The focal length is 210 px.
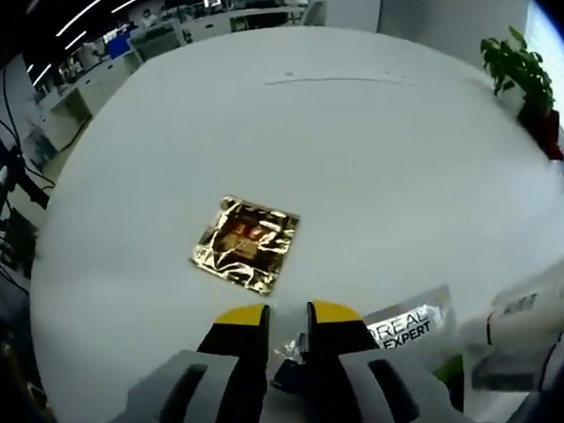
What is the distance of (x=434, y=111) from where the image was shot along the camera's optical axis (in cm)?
23.7

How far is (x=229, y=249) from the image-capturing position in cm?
14.7

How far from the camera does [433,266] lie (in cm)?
12.7

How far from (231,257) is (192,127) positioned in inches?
7.03

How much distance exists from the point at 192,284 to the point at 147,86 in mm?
487

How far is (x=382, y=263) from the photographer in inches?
5.27

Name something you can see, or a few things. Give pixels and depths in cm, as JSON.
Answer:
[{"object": "gold foil sachet", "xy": [245, 242], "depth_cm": 14.9}]

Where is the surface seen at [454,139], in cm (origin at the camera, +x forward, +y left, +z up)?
(20.3, -24.2, 10.1)

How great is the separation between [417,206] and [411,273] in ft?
0.204

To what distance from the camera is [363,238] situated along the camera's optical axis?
0.475 feet

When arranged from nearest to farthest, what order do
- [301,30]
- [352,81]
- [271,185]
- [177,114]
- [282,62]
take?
[271,185]
[177,114]
[352,81]
[282,62]
[301,30]

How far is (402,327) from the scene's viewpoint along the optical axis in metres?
0.107

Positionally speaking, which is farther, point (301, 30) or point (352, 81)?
point (301, 30)

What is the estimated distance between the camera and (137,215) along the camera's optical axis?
6.58 inches

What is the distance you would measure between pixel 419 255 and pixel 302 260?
3.68 inches

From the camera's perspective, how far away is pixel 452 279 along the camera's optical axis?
11.9cm

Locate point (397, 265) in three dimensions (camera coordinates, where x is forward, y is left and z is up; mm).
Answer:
(132, -84, -40)

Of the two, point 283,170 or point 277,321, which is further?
point 283,170
